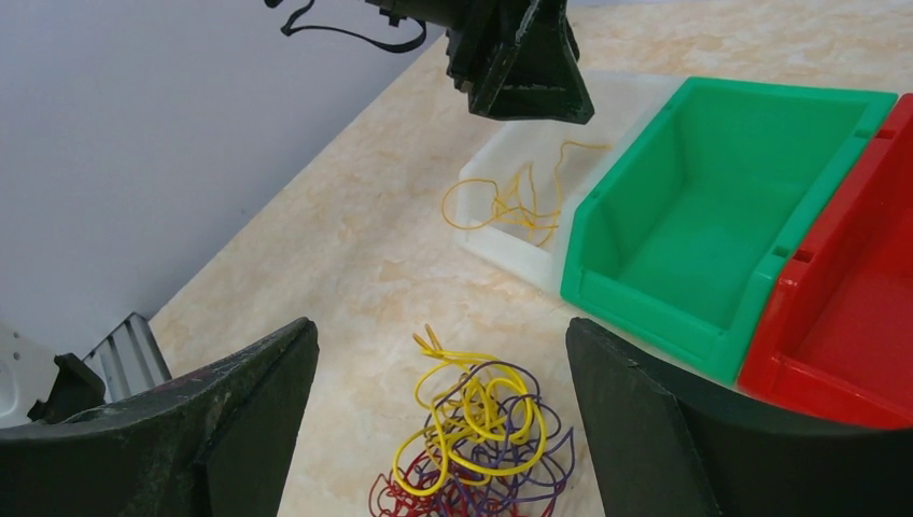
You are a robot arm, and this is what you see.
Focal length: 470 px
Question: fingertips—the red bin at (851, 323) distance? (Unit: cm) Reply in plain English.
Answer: The gap from the gripper tips to the red bin at (851, 323) is around 25.8 cm.

